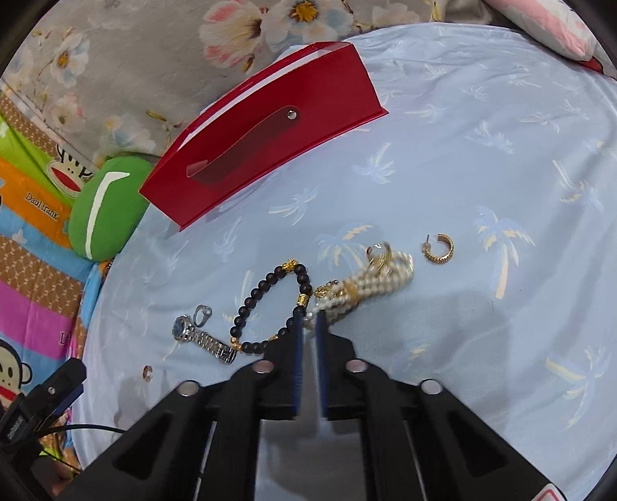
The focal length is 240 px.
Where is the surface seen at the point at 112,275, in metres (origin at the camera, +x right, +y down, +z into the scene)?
(-0.504, 0.059, 0.470)

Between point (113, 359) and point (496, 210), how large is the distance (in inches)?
18.82

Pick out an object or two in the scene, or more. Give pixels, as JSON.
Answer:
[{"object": "pearl bracelet", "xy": [364, 286]}, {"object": "silver ring", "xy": [202, 313]}]

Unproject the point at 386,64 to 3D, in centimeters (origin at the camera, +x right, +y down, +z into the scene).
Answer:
(13.0, -31.4, 30.2)

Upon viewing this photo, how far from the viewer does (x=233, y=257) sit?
0.715 ft

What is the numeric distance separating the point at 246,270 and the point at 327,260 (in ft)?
0.246

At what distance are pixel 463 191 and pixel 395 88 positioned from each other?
0.220 meters

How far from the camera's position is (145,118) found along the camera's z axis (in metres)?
0.494

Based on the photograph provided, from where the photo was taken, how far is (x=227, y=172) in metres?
0.254

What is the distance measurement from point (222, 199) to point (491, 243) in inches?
11.63

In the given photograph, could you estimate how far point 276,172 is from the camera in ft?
0.885

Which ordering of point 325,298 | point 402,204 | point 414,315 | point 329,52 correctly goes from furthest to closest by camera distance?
1. point 329,52
2. point 402,204
3. point 325,298
4. point 414,315

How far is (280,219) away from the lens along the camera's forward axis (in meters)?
0.212

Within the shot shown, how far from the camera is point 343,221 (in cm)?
17.4

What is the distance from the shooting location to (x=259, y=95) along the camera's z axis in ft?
0.688

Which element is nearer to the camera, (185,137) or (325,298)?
(325,298)

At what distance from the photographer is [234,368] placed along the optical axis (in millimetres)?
148

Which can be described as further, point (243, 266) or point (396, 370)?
point (243, 266)
